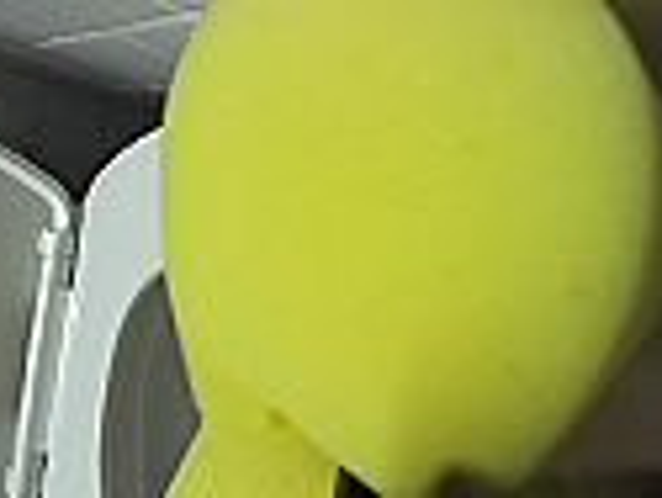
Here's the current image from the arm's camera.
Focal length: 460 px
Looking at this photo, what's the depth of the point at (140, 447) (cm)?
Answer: ~33.5cm.
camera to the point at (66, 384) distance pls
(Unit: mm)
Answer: ~342mm.
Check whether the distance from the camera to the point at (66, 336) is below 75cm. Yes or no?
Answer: Yes.
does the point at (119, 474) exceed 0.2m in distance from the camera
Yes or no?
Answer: Yes.
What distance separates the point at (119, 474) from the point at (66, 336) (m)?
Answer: ~0.110m.
